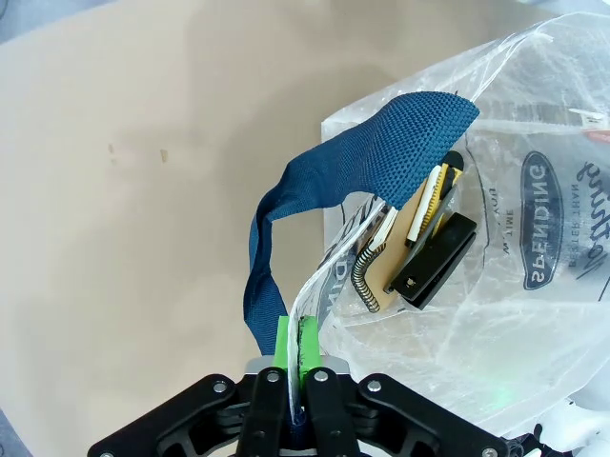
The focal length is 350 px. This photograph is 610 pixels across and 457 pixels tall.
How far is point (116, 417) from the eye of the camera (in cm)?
35.9

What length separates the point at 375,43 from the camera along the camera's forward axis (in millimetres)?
355

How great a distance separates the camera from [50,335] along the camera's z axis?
0.32 m

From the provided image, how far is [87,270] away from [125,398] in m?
0.17

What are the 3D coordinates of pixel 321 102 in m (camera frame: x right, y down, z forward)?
(0.026, -0.145, 0.356)

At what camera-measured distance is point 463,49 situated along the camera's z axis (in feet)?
1.27

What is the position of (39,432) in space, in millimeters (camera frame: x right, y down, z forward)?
(-370, 283, 336)

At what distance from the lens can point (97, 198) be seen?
31.3 cm

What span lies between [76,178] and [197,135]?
136mm

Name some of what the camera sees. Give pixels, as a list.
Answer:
- yellow-and-black handle (439, 189)
- navy strap (380, 156)

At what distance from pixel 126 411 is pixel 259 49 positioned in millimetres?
457

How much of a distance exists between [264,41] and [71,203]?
26.6cm

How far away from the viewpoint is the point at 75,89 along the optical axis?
284 mm

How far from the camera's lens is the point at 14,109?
26.6 cm

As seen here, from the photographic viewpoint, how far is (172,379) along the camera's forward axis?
14.65 inches

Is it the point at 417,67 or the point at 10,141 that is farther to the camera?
the point at 417,67
